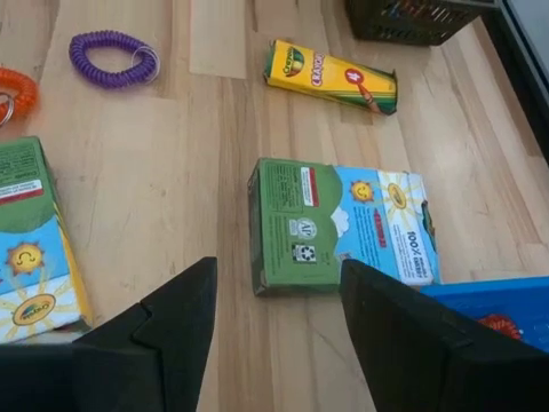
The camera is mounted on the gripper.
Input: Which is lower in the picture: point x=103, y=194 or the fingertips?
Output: the fingertips
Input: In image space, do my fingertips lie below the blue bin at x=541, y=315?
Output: no
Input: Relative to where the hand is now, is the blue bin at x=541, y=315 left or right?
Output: right
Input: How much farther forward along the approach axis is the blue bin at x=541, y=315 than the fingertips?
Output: approx. 9.2 cm
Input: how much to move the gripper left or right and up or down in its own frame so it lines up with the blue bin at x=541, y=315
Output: 16.7 cm to the right, 8.5 cm down
